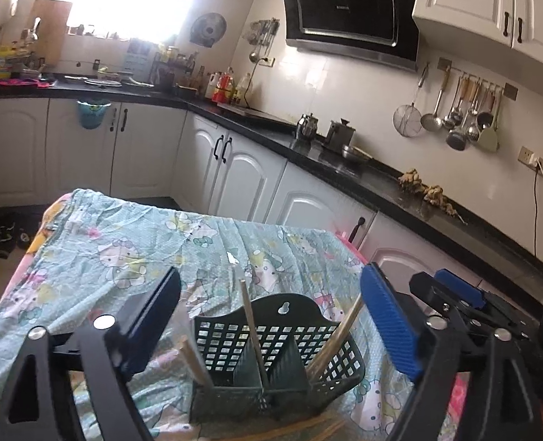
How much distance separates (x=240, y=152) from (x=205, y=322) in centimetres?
98.4

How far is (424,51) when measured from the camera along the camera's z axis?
95.5 centimetres

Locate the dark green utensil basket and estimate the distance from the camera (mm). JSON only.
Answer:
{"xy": [280, 362], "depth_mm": 271}

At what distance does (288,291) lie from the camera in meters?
0.498

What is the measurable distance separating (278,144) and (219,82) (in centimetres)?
104.6

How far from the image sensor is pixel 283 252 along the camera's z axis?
1.989 ft

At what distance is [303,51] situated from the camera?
1.457 meters

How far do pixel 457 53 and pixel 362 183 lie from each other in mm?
900

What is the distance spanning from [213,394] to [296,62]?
179.1 centimetres

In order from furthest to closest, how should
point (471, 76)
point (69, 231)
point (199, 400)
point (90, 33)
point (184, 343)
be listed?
point (90, 33), point (471, 76), point (69, 231), point (199, 400), point (184, 343)

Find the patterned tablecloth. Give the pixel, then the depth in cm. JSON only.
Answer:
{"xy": [106, 256], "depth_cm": 39.6}

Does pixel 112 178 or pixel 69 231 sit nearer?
pixel 69 231

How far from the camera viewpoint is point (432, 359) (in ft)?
0.213

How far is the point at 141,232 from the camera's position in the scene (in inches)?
19.30

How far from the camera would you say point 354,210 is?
2.606ft

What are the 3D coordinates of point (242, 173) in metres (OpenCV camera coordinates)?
(-0.126, -0.208, 1.136)

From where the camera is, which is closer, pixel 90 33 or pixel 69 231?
pixel 69 231

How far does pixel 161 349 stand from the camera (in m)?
0.295

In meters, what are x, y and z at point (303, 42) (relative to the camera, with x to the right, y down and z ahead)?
(0.204, -1.106, 1.355)
